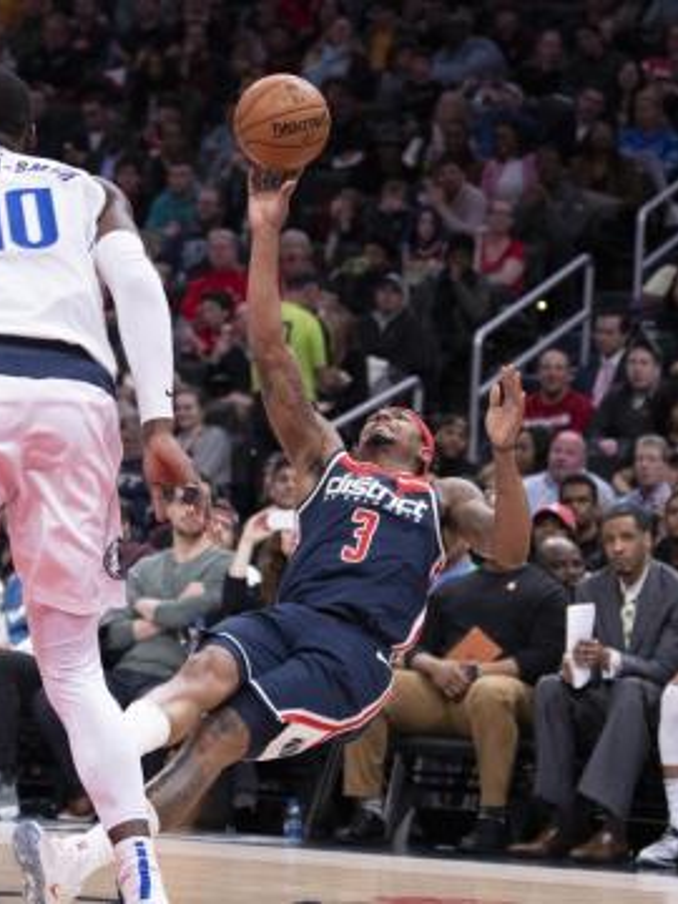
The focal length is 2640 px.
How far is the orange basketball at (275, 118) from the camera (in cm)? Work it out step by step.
Edges: (281, 73), (281, 175)
Real span: about 29.1 cm
Span in the image = 175 - 73 = 102 px
Distance = focal length * real span / span in the image = 2640 * 29.1 / 102 = 753.2 cm
